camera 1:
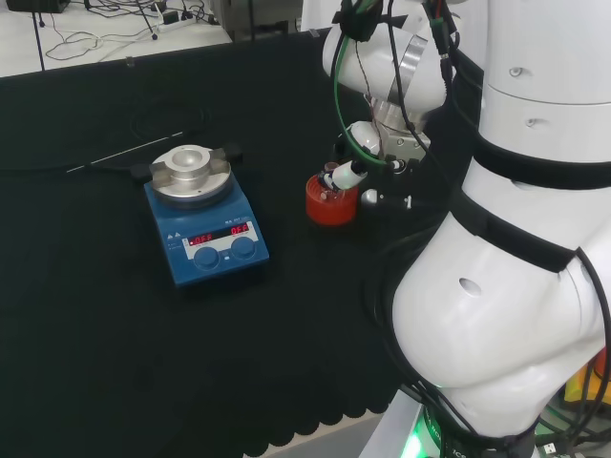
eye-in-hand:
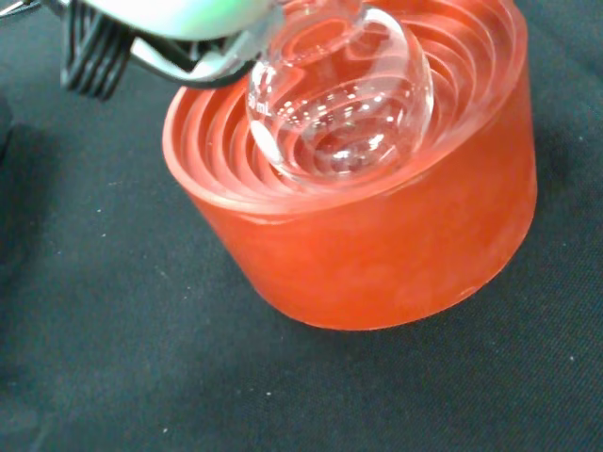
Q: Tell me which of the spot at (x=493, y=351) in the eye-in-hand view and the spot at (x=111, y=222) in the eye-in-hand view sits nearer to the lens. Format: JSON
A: {"result": "spot at (x=493, y=351) in the eye-in-hand view"}
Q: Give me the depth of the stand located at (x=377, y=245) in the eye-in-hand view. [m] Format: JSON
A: {"result_m": 0.127}
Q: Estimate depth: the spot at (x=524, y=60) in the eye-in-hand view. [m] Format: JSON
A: {"result_m": 0.125}
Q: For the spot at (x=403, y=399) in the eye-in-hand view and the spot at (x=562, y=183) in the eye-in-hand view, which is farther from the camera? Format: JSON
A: {"result": "spot at (x=562, y=183) in the eye-in-hand view"}
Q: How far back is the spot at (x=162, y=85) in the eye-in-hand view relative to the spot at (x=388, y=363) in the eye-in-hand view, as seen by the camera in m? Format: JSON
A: {"result_m": 0.135}
